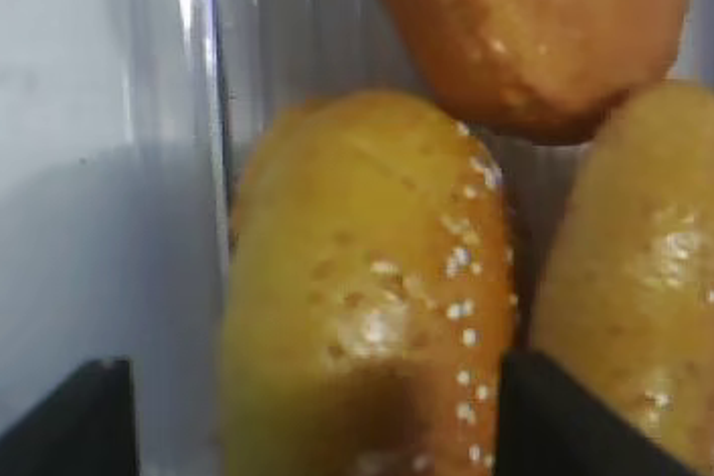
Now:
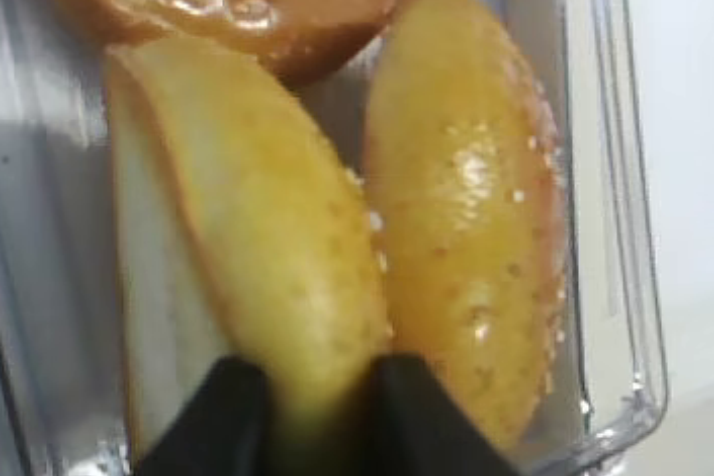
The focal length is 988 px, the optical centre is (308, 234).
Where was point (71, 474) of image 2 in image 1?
out of view
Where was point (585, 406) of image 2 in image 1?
out of view
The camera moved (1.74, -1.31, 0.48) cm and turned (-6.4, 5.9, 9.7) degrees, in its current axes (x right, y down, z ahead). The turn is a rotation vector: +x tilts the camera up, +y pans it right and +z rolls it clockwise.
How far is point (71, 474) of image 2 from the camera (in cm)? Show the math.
Match in image 1: out of view, so can't triangulate
Depth ≈ 19.5 cm
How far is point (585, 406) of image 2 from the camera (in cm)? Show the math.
Match in image 1: out of view, so can't triangulate
Depth ≈ 24.1 cm
